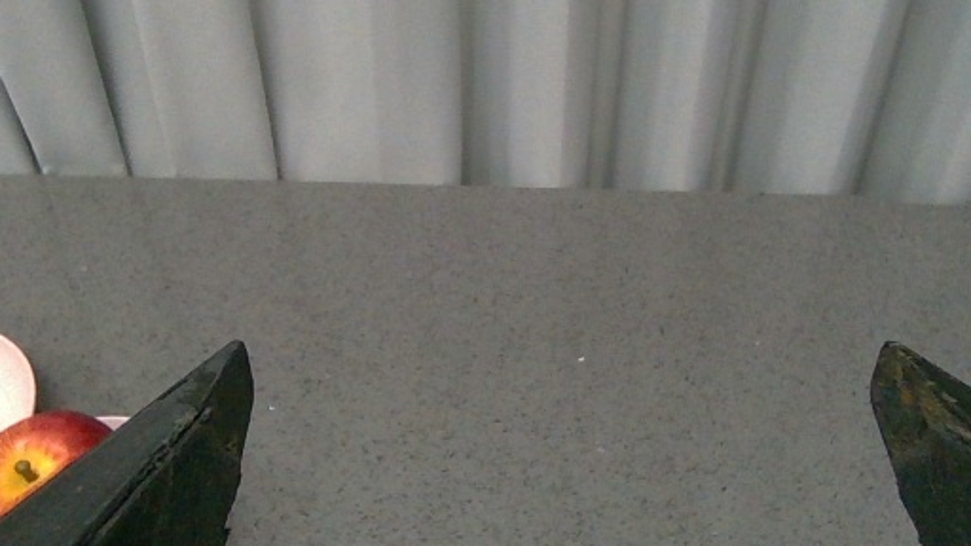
I want to know how far the apple is from the camera. Measure in centimeters. -> 30.4 cm or so.
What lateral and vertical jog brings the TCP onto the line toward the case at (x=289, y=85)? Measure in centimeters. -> I can't spot any case.
